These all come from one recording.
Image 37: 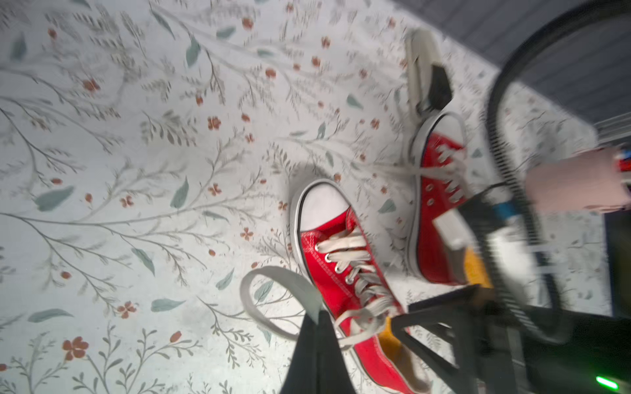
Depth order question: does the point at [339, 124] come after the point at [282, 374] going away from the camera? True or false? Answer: True.
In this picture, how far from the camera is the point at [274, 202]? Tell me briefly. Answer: About 283 mm.
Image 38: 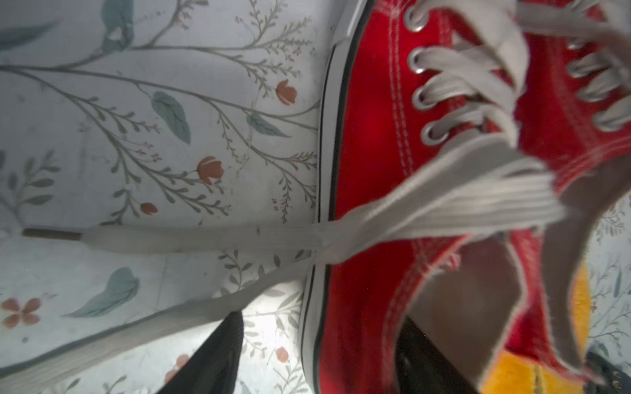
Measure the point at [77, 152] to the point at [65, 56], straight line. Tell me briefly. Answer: Straight line: 35 mm.
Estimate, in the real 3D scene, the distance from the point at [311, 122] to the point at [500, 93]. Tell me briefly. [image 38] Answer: They're about 81 mm apart.
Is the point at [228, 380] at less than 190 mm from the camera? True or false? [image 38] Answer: True.
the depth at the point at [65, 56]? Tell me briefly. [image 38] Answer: I'd say 86 mm.
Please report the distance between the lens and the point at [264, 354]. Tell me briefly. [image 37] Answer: Depth: 251 mm.
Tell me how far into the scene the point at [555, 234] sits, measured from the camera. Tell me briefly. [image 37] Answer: Estimated at 441 mm.
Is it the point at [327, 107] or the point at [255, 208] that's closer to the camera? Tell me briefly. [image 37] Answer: That's the point at [255, 208].
